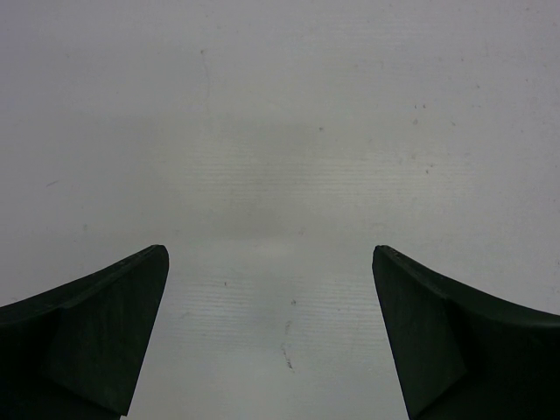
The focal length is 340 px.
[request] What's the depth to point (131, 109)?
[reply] Point (131, 109) sits about 296 mm away.
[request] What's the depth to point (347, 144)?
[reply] Point (347, 144) sits about 298 mm away.
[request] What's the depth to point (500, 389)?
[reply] Point (500, 389) sits about 66 mm away.
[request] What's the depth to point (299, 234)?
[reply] Point (299, 234) sits about 298 mm away.
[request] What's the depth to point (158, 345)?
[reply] Point (158, 345) sits about 298 mm away.
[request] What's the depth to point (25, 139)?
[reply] Point (25, 139) sits about 295 mm away.
